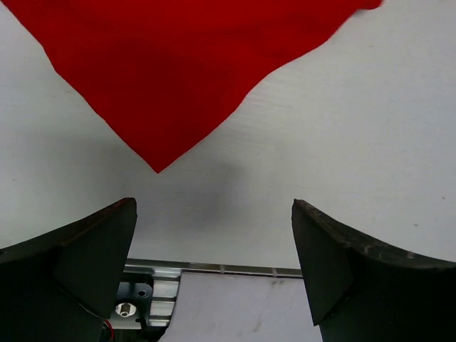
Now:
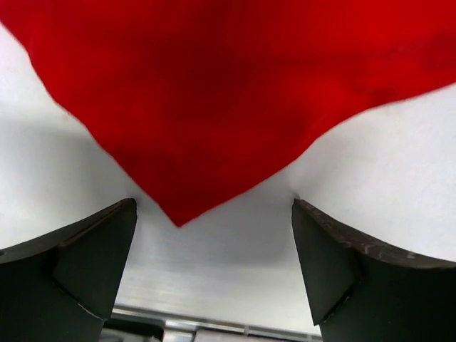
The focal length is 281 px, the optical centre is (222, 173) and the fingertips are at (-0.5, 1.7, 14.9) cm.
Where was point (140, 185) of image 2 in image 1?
[128, 144]
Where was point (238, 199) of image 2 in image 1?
[199, 146]
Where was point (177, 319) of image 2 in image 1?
[162, 266]
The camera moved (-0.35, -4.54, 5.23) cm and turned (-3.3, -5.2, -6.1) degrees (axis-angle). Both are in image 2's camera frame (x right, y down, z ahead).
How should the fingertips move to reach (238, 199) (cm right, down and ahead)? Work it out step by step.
In image 1: (199, 146)
Lens distortion: small
Without the rotation = (199, 146) rotated by (3.3, 5.2, 6.1) degrees = (228, 129)
Parallax in y = 129 - 199 = -70 px
Pixels from centre = 129 - 173 = -44 px
Depth = (focal length × move down - pixels from centre × move ahead) / parallax = (281 × (-4.54) - (-44) × 5.23) / (-70) = (-1275.74 - (-230.12)) / (-70) = -1045.62 / (-70) = 14.9 cm
Right of the camera = (x - centre x) × depth / focal length = (238 - 222) × 14.9 / 281 = 0.8 cm
Down from the camera = (y - centre y) × depth / focal length = (199 - 173) × 14.9 / 281 = 1.4 cm
From the fingertips = (right, down, depth) - fingertips = (0.8, 1.4, 14.9) - (-0.5, 1.7, 14.9) = (1.3, -0.3, 0.0) cm
Would the fingertips close on that exact spot? yes
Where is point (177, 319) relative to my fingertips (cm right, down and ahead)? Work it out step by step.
In image 1: (162, 266)
Lens distortion: small
Without the rotation = (162, 266) rotated by (3.3, 5.2, 6.1) degrees = (181, 242)
Parallax in y = 242 - 319 = -77 px
Pixels from centre = 242 - 173 = 69 px
Depth = (focal length × move down - pixels from centre × move ahead) / parallax = (281 × (-4.54) - 69 × 5.23) / (-77) = (-1275.74 - 360.87) / (-77) = -1636.61 / (-77) = 21.3 cm
Right of the camera ≈ -3.5 cm
Down from the camera ≈ 11.2 cm
From the fingertips = (right, down, depth) - fingertips = (-3.5, 11.2, 21.3) - (-0.5, 1.7, 14.9) = (-3.0, 9.5, 6.4) cm
Would the fingertips close on that exact spot? no
